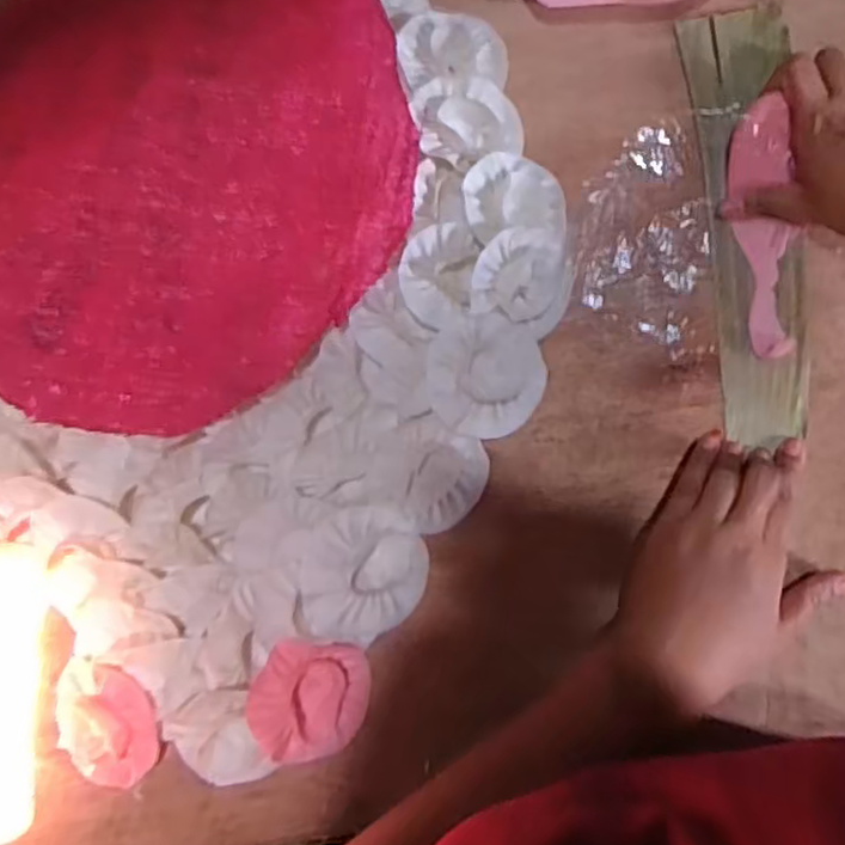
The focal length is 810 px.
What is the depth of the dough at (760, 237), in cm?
49.9
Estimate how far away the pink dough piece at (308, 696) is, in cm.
46.5
